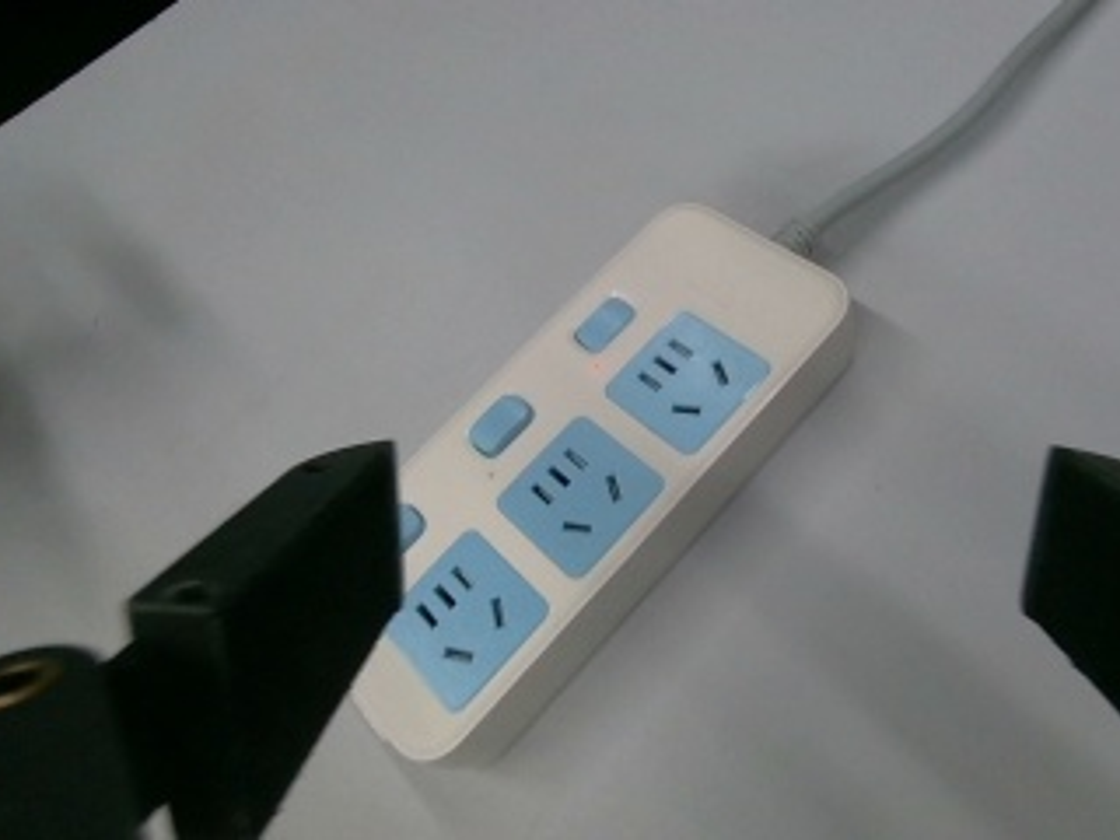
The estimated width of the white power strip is 7.3 centimeters.
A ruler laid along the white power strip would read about 16.6 centimeters.
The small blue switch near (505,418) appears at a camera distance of 21.3 centimeters.
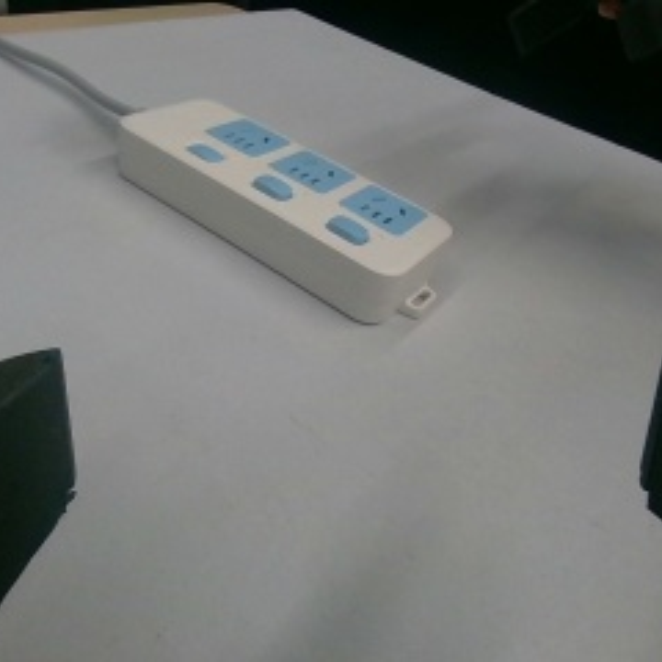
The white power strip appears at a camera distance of 25.7 centimeters.
